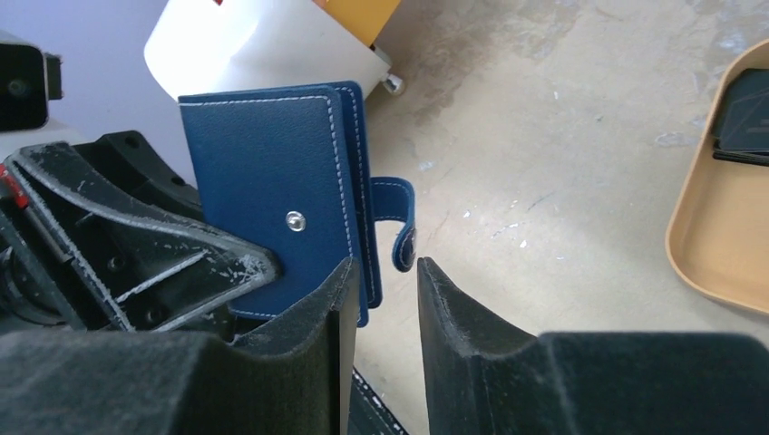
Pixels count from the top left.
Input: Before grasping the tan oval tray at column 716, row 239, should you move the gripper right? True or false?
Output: true
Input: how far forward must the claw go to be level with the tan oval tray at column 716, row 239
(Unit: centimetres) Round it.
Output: 9
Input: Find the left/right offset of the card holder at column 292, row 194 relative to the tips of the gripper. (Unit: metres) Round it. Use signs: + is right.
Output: -0.04
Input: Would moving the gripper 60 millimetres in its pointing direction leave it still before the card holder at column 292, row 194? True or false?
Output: false
